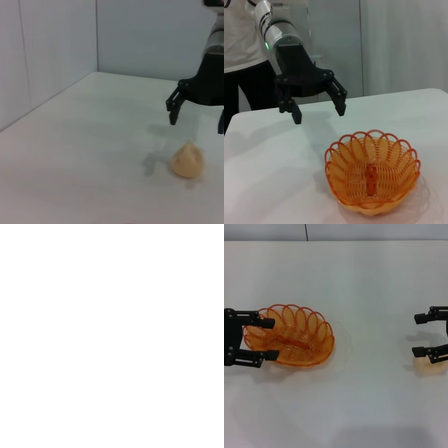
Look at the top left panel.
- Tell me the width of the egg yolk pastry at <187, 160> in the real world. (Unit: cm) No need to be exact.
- 6 cm
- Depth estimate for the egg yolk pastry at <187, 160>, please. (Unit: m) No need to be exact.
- 0.46 m
